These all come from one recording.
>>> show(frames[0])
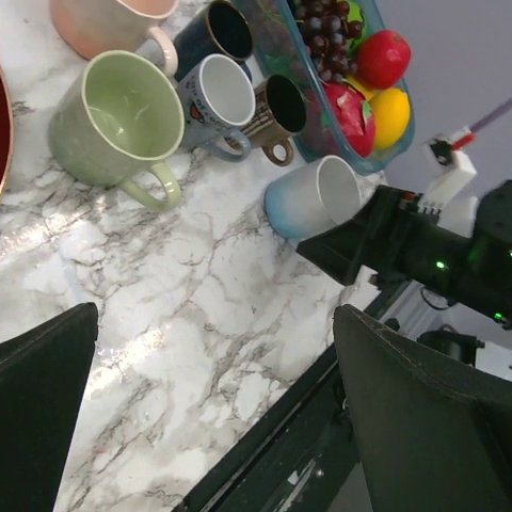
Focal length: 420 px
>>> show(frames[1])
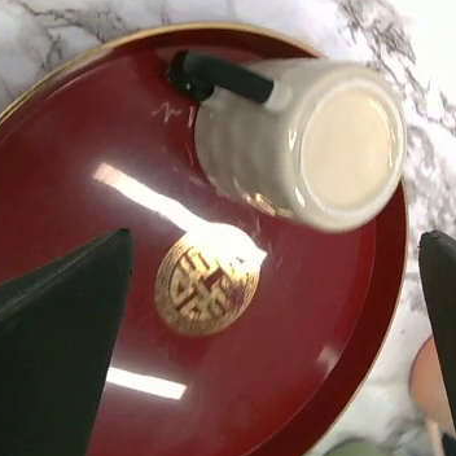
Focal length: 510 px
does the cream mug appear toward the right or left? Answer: right
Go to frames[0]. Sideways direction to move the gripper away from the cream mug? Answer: right
